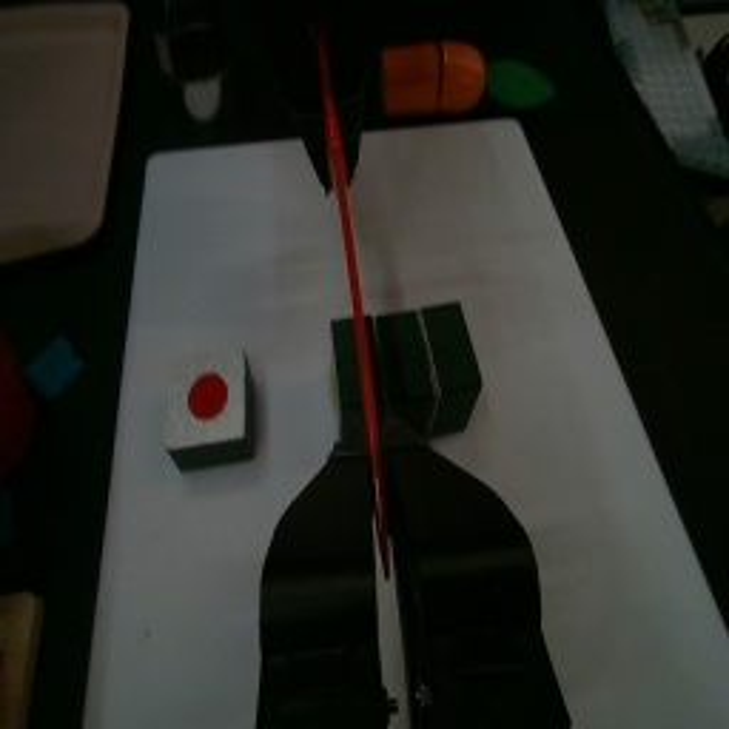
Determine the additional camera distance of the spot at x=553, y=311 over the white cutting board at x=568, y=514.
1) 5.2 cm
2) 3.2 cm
1
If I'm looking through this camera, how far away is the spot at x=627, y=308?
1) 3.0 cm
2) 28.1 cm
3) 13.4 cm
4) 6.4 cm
2
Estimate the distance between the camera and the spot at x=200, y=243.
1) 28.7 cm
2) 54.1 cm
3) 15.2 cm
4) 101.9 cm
1
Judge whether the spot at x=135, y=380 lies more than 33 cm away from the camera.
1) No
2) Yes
1
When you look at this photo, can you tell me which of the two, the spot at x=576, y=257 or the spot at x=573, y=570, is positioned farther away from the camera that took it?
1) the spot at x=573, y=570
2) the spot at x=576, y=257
2
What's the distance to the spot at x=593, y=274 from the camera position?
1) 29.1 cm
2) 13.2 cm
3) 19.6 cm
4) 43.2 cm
1
